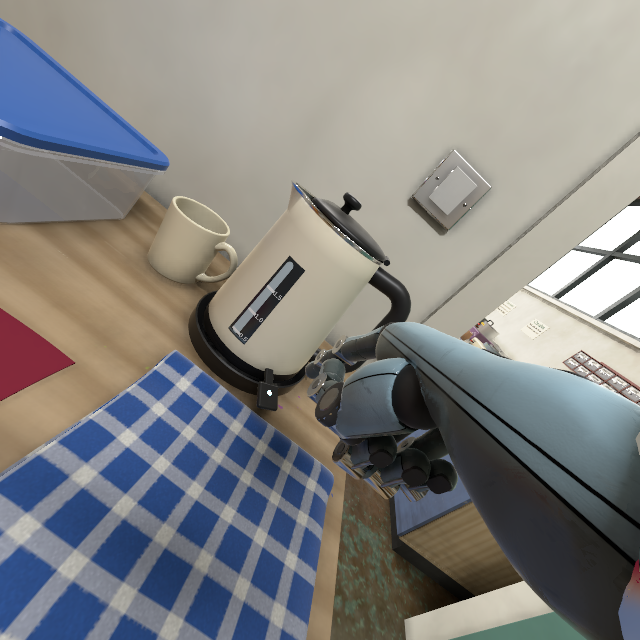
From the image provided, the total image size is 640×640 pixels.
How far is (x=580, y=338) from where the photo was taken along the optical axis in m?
1.954

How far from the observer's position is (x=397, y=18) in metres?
0.378

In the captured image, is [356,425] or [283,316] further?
[283,316]

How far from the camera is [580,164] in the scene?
40.3 cm

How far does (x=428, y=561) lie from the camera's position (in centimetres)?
136.1

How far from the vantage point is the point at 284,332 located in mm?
305

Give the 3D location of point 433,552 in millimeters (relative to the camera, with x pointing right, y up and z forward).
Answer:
(553, -1133, 1330)

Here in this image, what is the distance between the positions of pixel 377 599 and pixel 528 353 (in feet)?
6.657

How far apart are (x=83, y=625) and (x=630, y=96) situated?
0.745 meters

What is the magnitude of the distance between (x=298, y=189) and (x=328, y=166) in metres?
0.208

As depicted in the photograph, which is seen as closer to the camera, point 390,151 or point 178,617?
point 178,617

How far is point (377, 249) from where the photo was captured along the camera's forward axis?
0.964 feet

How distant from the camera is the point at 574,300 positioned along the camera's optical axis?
2.327m

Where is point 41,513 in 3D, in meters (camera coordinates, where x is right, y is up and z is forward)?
(-0.163, -0.113, 0.160)

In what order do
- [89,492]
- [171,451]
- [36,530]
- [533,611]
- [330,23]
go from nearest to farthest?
[36,530], [89,492], [171,451], [330,23], [533,611]

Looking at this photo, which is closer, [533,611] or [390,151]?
[390,151]

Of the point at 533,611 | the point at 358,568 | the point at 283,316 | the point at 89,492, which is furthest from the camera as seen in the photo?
the point at 358,568

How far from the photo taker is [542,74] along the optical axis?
1.227 ft

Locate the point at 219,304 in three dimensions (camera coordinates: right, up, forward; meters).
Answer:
(-0.120, 0.019, 0.326)

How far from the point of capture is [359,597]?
1.109 meters

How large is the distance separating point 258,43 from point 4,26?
0.321 m

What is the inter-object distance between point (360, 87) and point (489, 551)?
71.06 inches

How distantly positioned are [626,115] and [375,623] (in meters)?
1.651
